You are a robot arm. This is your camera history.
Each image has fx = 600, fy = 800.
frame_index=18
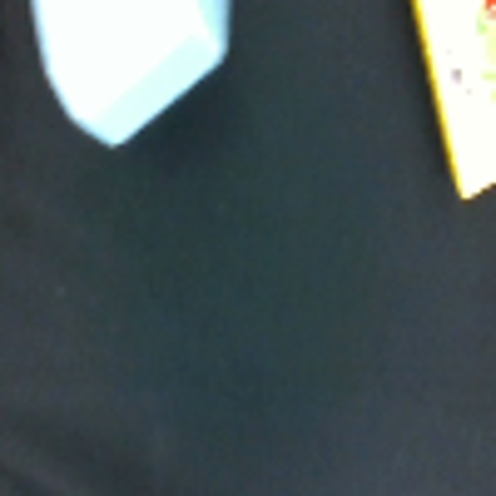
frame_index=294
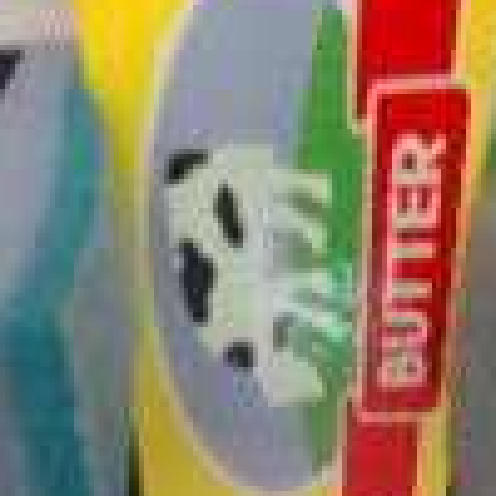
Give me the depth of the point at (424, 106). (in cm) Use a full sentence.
Seen from the camera, the point at (424, 106) lies at a depth of 5.6 centimeters.
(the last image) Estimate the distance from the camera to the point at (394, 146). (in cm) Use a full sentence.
The distance between the lens and the point at (394, 146) is 5.7 centimeters.
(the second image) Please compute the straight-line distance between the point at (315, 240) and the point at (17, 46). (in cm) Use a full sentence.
Going straight from the point at (315, 240) to the point at (17, 46) covers 14.8 centimeters.
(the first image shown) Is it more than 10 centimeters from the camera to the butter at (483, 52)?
yes
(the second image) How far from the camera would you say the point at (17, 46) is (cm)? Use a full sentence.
In camera coordinates, the point at (17, 46) has a depth of 18.0 centimeters.
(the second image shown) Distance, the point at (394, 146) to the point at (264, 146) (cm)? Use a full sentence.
Measured in 3D, the distance from the point at (394, 146) to the point at (264, 146) is 1.2 centimeters.
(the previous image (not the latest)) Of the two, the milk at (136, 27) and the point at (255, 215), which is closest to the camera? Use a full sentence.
Between the milk at (136, 27) and the point at (255, 215), the one that comes first in depth is the milk at (136, 27).
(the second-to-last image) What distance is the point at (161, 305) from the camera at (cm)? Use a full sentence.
The distance from the camera to the point at (161, 305) is 32.5 centimeters.
